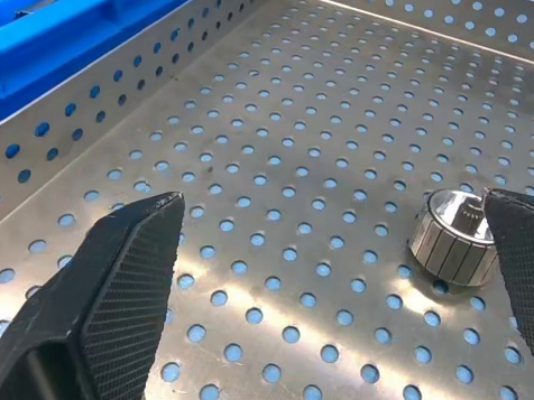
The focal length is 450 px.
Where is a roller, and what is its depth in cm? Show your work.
Pixel: (453, 234)
Endpoints: (441, 279), (470, 193)
Size in pixels = √((470 - 441)² + (279 - 193)²) = 91 px
Real size ≈ 3.8 cm
Distance = focal length · real size / size in pixels = 450 · 3.8 / 91 = 18.8 cm
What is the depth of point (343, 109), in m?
0.266
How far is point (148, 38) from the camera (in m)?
0.238
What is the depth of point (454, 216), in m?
0.180
